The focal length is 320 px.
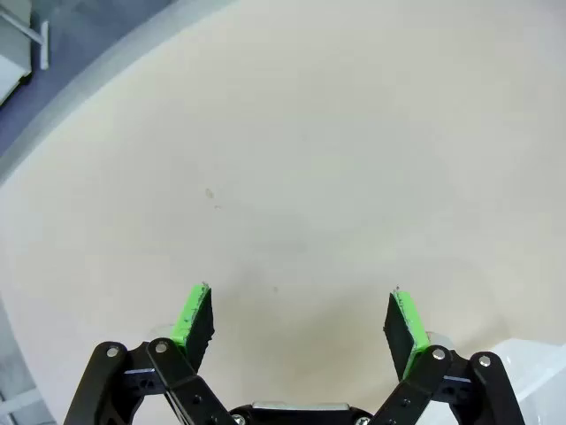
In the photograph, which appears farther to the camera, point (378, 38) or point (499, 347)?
point (378, 38)

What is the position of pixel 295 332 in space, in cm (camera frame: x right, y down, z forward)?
(1.0, 8.8, 23.5)

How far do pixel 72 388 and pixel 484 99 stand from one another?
1.640 ft

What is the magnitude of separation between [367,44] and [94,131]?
0.915 feet

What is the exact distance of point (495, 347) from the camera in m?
0.207

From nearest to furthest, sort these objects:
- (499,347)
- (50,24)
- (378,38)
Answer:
(499,347)
(378,38)
(50,24)

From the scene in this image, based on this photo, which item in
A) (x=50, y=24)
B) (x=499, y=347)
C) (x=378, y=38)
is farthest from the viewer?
(x=50, y=24)

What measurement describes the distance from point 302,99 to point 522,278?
23.8 centimetres

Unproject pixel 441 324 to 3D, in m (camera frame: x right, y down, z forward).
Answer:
(0.123, 0.083, 0.218)

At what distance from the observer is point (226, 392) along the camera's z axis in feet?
0.777

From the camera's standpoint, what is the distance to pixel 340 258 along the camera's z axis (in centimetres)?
23.5

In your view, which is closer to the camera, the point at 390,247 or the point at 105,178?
the point at 390,247

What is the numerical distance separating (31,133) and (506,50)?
6.238ft

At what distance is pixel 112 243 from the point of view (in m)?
0.266

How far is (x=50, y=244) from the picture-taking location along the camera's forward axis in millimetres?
279

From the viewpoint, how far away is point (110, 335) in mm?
258

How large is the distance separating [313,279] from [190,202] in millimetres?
117

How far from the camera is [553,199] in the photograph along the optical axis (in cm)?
21.1

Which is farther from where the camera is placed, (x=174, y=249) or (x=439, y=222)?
(x=174, y=249)

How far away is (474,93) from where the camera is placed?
23.1 cm

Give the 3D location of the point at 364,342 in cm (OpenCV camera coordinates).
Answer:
(6.2, 9.5, 22.6)

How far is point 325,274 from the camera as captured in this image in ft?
0.774

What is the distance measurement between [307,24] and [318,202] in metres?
0.168
